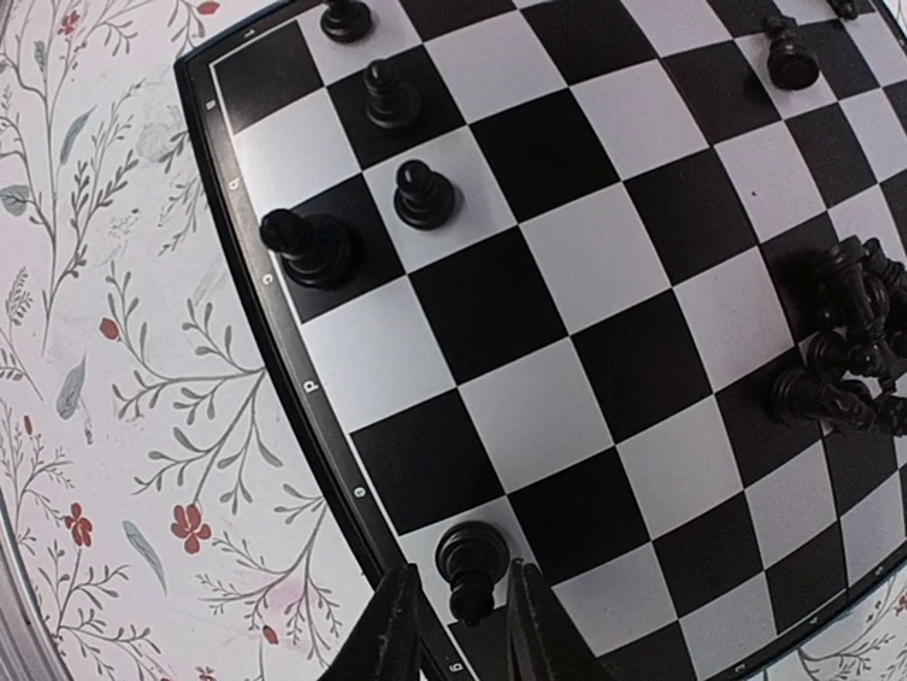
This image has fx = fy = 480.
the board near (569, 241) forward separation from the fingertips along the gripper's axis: 5.8 centimetres
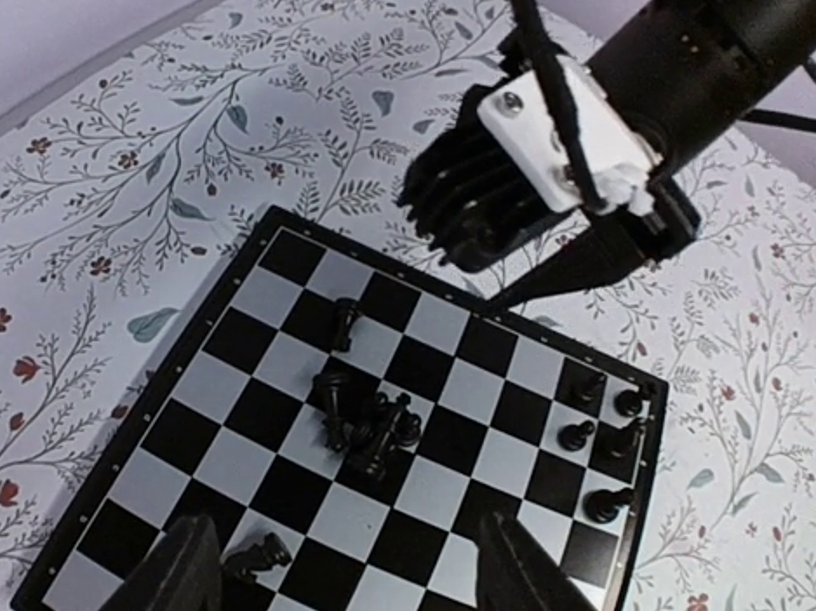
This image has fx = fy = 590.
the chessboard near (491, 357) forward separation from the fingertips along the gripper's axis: 21.0 centimetres
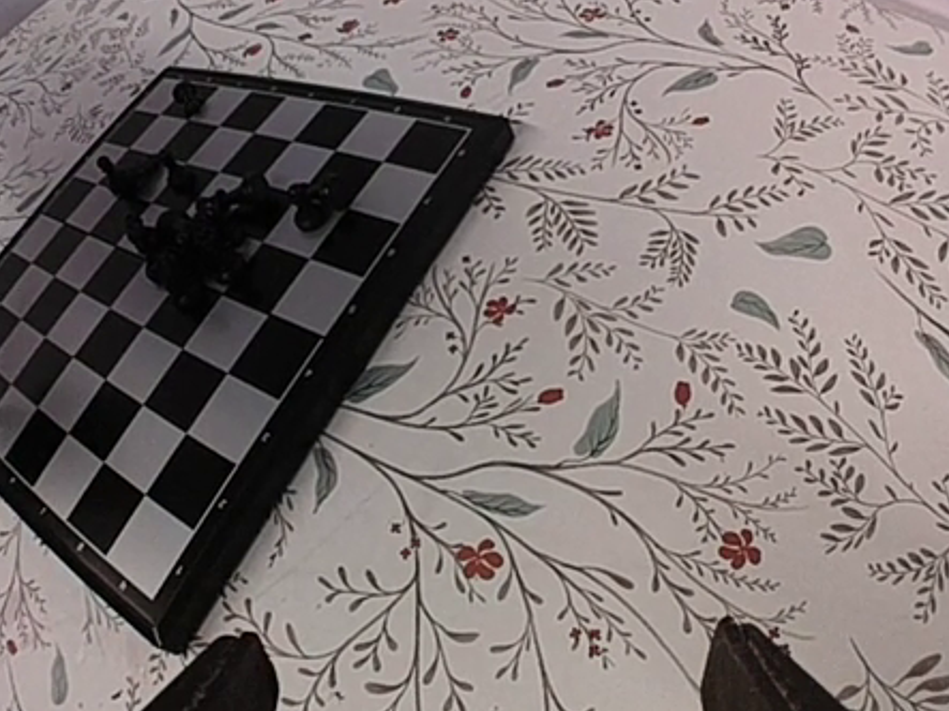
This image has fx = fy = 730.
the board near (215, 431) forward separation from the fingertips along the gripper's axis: 17.2 centimetres
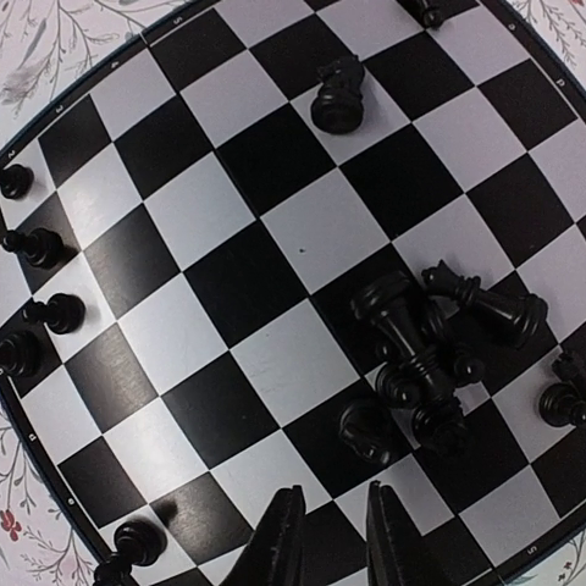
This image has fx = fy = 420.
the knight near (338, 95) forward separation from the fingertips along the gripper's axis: 7.7 centimetres
